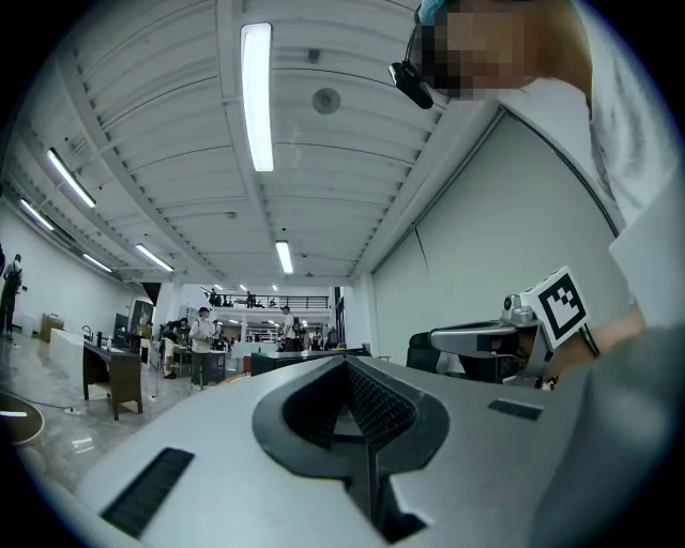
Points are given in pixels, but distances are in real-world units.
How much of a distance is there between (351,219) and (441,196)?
1.355 metres

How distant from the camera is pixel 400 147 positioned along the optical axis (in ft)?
4.670

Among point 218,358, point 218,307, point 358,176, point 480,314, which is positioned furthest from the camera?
point 218,307

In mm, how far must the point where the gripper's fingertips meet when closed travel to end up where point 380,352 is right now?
3424

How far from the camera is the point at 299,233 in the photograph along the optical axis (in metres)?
2.725

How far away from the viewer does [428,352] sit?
1.448m

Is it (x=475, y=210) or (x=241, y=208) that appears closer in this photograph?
(x=475, y=210)

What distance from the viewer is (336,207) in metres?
2.232

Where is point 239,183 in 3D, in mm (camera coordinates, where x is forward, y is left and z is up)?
(1645, 1273, 1133)

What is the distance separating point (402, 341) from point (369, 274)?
1.687m

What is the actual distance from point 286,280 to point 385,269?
2504mm

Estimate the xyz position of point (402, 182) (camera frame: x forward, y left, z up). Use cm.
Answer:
(186.7, -79.9, 120.9)

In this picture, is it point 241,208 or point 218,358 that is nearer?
point 241,208

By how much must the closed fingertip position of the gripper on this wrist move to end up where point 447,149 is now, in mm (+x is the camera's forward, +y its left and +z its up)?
(1018, -993, 1241)

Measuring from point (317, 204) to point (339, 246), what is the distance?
1153 millimetres

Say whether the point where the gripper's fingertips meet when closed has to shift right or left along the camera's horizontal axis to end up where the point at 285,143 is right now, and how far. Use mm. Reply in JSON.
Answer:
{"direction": "left", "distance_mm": 586}

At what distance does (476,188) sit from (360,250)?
7.924 ft

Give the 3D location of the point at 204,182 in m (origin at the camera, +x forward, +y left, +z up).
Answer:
(1.491, 1.715, 1.159)

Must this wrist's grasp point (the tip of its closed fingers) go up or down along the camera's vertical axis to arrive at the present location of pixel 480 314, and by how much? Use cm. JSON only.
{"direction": "down", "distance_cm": 30.7}

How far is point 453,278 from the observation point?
59.76 inches

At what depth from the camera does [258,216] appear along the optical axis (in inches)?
77.77

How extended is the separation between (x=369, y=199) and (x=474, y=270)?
5.231ft

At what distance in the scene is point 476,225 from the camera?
3.998 ft

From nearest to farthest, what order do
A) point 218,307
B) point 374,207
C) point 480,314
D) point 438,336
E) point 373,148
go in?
point 438,336 → point 480,314 → point 373,148 → point 374,207 → point 218,307

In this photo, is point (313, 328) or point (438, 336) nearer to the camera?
point (438, 336)

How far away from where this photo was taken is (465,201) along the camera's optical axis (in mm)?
1320

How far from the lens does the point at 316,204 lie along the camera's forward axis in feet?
7.100
